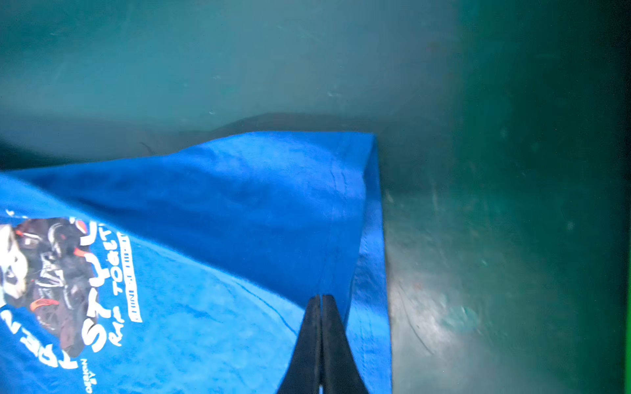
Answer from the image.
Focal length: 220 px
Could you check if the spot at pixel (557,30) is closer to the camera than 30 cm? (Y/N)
Y
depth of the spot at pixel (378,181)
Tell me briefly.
13.2 cm.
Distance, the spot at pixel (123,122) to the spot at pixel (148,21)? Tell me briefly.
The distance is about 7.7 cm.
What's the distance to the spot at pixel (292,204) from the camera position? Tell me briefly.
14.3 cm or so.
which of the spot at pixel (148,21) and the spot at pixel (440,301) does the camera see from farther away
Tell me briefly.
My answer is the spot at pixel (148,21).
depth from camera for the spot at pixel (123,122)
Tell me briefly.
I'd estimate 18.3 cm.
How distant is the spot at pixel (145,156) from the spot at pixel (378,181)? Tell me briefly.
It's about 18.3 cm.
